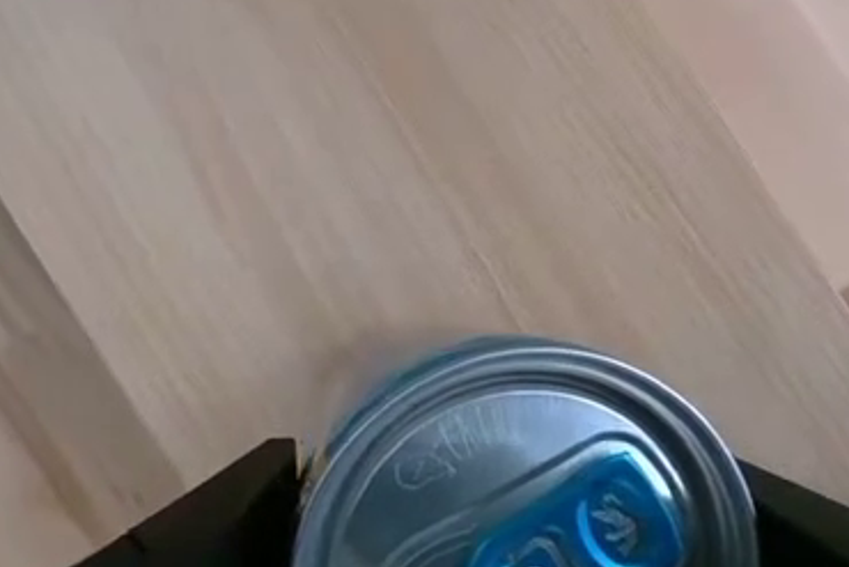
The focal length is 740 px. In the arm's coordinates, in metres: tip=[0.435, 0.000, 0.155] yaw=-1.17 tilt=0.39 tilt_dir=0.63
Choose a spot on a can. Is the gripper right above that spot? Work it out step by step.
Can: pixel (517, 432)
Where the gripper would land: (507, 469)
Error right in the image ≈ 0.001 m
Error up in the image ≈ 0.007 m
Image right, in the arm's axes = (cos(yaw), sin(yaw)) = (cos(-1.17), sin(-1.17)) = (0.390, -0.921)
Image up, in the arm's axes = (-sin(yaw), cos(yaw)) = (0.921, 0.390)
Move = error right × image right + error up × image up = 0.001 × (0.390, -0.921) + 0.007 × (0.921, 0.390) = (0.007, 0.002) m
Goal = tip + move = (0.435, 0.000) + (0.007, 0.002) = (0.442, 0.002) m
Distance to move = √(0.007² + 0.002²) = 0.007 m
Lined up (within 0.02 m)? 0.007 < 0.02, so yes
